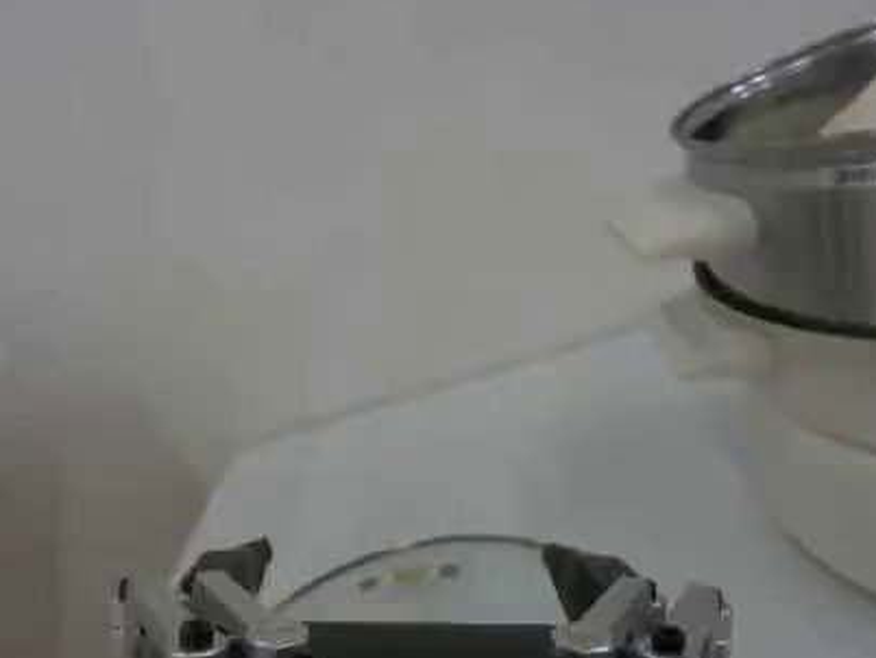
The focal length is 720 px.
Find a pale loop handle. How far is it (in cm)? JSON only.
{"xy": [689, 223], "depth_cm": 29.0}
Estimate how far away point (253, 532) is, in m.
0.613
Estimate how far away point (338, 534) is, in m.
0.561
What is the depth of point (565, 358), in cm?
67.7
